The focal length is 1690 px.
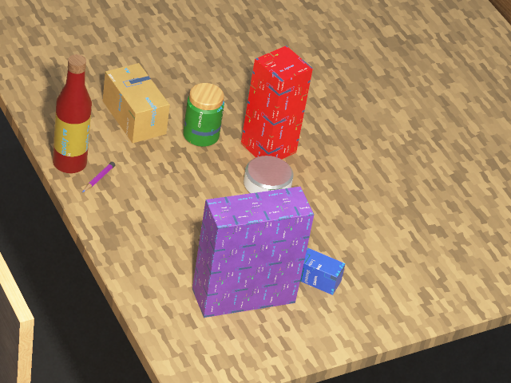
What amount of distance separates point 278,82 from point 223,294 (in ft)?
1.330

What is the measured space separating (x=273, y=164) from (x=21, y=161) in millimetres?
1030

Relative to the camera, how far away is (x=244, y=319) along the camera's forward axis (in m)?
2.756

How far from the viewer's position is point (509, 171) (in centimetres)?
310.3

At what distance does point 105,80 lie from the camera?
306.0 cm

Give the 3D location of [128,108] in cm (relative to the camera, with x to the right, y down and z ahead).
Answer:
(-22.4, -14.6, 299.9)

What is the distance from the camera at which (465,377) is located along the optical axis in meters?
3.545

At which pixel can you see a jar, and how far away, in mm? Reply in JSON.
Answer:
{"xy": [204, 115], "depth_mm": 2986}

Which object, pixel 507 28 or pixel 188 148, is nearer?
pixel 188 148

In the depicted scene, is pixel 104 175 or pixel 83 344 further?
pixel 83 344

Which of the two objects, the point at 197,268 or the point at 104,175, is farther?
the point at 104,175

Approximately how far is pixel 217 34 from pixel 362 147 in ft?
1.298

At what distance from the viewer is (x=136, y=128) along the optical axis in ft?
9.862

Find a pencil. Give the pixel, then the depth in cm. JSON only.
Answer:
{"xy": [100, 175], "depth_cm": 294.2}

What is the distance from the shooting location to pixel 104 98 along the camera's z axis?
121.62 inches

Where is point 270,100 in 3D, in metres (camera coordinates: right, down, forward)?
(0.026, -0.157, 2.939)

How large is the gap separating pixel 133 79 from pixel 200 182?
0.232 m

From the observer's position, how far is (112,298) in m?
2.755

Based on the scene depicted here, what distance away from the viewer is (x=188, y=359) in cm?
268.0
